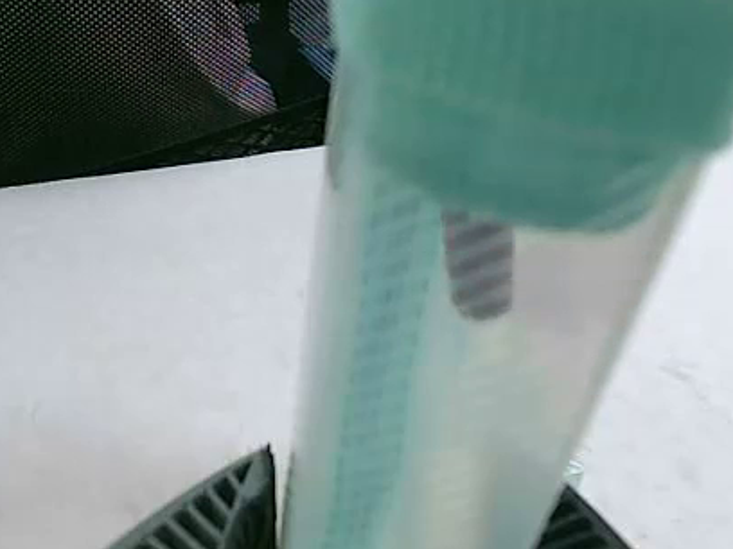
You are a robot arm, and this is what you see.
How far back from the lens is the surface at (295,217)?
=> 416 millimetres.
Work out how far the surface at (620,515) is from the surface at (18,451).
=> 213 millimetres.
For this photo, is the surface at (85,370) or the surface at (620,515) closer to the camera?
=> The surface at (620,515).
